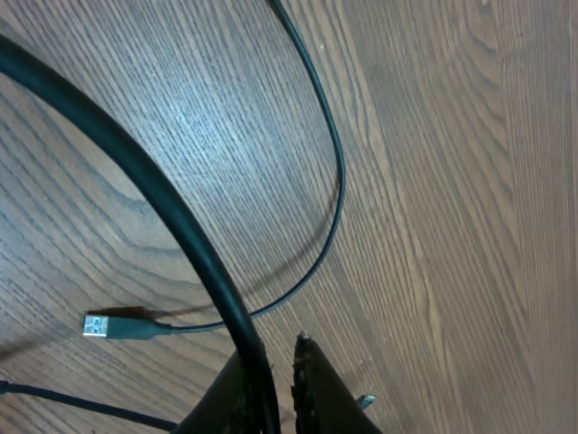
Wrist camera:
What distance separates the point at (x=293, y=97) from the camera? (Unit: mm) Approximately 243 mm.
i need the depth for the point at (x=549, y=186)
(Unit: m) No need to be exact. Approximately 0.40 m.
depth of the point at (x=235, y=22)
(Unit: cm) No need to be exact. Approximately 21 cm.
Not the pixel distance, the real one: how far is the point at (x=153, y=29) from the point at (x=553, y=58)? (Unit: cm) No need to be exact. Approximately 34 cm.
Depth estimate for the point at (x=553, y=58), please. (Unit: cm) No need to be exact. Approximately 34 cm.
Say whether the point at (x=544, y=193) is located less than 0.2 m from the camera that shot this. Nope.
